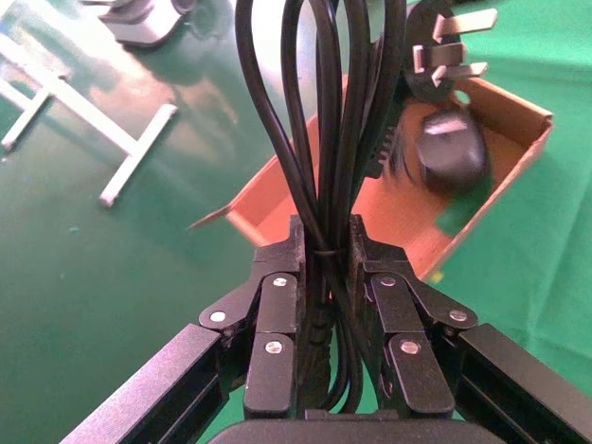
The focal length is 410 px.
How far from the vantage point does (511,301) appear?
1.100ft

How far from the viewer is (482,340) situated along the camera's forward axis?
0.095 metres

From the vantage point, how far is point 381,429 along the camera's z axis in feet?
0.229

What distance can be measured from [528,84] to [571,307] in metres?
0.222

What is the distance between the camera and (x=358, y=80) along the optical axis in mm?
127

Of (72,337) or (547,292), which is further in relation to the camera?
(72,337)

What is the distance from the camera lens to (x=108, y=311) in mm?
511

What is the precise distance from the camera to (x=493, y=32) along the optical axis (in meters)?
0.445

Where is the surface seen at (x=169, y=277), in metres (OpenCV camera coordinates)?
(-0.154, 0.068, 0.501)

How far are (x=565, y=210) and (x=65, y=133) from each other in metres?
0.742

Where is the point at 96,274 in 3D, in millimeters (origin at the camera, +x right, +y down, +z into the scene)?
(-264, 69, 546)

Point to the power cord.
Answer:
(326, 108)

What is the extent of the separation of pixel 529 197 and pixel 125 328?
1.494ft

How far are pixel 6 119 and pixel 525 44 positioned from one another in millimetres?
887

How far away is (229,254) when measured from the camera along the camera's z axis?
18.90 inches

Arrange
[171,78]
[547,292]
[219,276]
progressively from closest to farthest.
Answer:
1. [547,292]
2. [219,276]
3. [171,78]

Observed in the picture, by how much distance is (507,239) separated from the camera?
35.5 centimetres

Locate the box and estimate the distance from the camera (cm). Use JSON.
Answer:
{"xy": [520, 127], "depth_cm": 36.6}

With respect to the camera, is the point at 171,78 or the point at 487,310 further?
the point at 171,78
